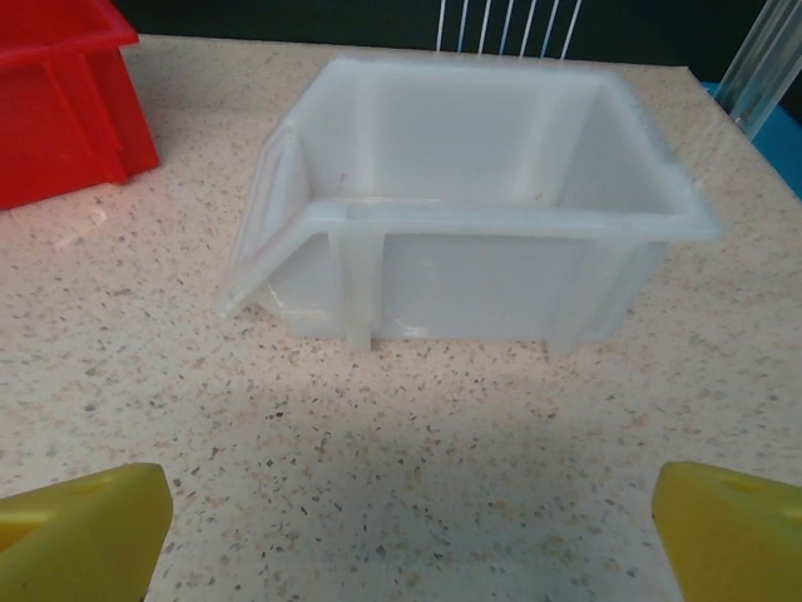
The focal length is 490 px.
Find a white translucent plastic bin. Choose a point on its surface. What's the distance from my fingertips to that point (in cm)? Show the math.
Where the fingertips would meet: pixel (410, 488), depth ≈ 9.3 cm
White translucent plastic bin: pixel (510, 188), depth ≈ 29.2 cm
Forward = object depth − fingertip depth = 29.2 − 9.3 = 19.9 cm
Right of the fingertips ≈ 6.3 cm
Down from the fingertips ≈ -10.4 cm
Total distance = √(forward² + right² + down²) = √(19.9² + 6.3² + (-10.4)²) = 23.3 cm
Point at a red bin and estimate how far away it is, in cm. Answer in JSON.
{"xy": [73, 131], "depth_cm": 24.9}
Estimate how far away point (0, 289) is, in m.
0.228
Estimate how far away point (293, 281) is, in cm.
18.5
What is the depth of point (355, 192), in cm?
28.6
